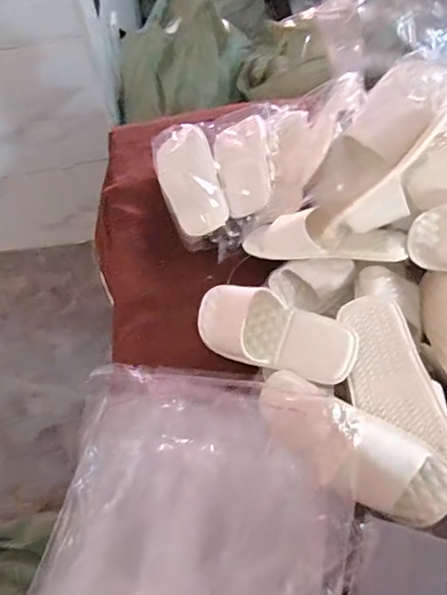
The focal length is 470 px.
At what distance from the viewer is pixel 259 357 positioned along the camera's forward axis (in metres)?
0.667

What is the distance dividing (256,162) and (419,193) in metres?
0.268

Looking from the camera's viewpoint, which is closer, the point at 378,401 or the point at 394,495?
the point at 394,495

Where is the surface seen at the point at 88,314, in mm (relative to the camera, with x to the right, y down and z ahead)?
(-498, 62, 1713)

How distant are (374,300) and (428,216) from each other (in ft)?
0.542

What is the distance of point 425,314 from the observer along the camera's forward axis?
2.145ft

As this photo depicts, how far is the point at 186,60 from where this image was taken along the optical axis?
1.344m

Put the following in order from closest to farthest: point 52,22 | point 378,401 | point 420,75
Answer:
point 378,401 → point 420,75 → point 52,22

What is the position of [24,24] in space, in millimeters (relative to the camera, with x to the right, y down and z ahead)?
(-621, -851, 1450)

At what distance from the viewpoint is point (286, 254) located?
72.1cm

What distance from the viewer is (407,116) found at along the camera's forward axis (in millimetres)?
678

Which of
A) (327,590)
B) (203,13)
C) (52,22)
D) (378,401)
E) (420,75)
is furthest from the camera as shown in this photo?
(52,22)

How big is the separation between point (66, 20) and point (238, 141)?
3.140 ft

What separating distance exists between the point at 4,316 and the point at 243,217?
1192 millimetres

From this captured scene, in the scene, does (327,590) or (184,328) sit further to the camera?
(184,328)

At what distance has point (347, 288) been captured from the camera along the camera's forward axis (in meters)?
0.689

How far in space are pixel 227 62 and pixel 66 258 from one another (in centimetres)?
89.6

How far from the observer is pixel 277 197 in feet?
2.611

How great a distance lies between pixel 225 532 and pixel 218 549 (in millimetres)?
18

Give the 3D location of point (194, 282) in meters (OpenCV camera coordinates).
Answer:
(-0.047, -0.025, 0.761)

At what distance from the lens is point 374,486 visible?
517mm

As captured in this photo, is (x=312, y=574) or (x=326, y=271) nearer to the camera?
(x=312, y=574)

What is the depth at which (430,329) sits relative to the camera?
0.640 metres
